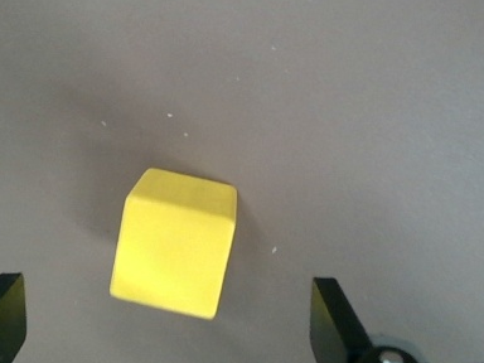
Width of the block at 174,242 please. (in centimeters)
4.7

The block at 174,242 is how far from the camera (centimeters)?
20.6

